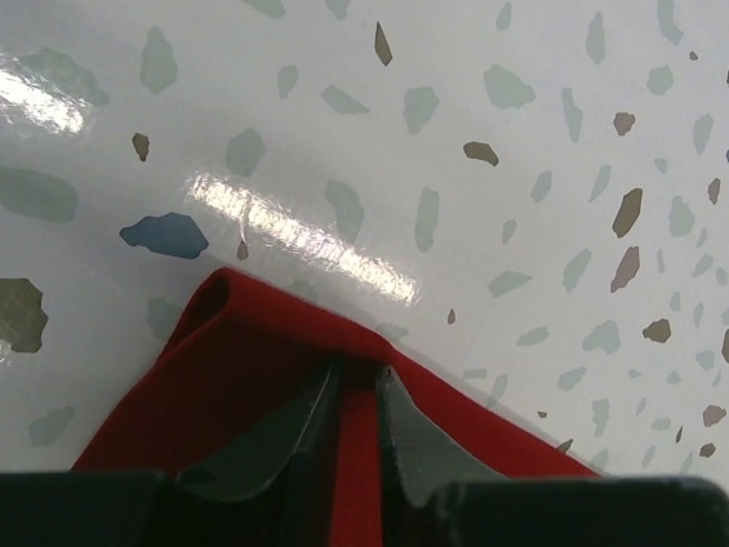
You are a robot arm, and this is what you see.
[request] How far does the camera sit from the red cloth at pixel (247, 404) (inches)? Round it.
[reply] 6 in
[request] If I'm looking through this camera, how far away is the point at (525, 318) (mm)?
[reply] 181 mm
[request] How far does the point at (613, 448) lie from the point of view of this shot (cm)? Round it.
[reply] 22 cm
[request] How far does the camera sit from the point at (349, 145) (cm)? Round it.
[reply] 14 cm
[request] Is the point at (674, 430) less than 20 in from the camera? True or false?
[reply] true
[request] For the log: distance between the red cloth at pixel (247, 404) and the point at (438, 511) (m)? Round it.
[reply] 0.12 m
